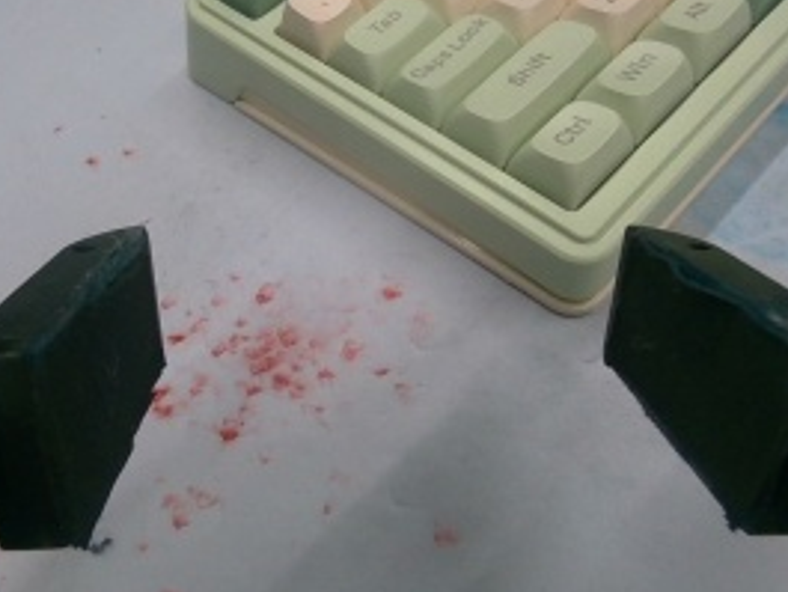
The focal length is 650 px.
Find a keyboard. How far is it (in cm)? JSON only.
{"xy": [533, 90], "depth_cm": 14.2}
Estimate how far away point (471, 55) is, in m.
0.151
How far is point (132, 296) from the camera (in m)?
0.097
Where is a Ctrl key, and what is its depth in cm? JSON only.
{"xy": [581, 147], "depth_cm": 13.3}
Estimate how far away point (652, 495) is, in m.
0.123
